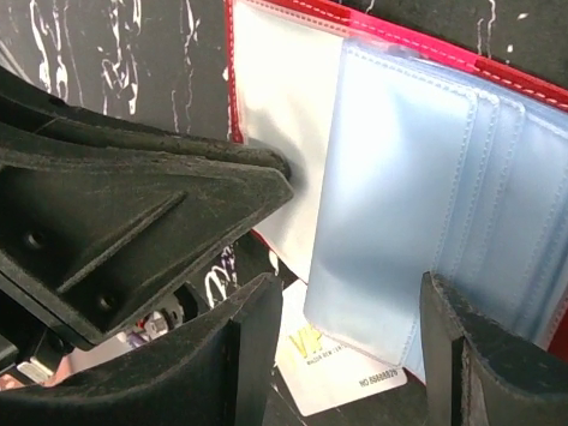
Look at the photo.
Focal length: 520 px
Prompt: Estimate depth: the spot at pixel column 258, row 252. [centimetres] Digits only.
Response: 24

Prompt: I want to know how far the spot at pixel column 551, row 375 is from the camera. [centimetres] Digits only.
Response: 7

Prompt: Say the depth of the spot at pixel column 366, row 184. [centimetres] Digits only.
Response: 15

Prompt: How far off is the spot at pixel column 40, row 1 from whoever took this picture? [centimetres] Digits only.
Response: 39

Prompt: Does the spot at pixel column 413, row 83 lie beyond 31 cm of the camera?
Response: no

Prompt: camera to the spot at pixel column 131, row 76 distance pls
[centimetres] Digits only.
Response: 30

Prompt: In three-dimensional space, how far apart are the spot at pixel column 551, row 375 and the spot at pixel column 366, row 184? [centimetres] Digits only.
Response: 9

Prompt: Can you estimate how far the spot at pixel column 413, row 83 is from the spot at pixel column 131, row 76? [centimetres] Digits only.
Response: 21

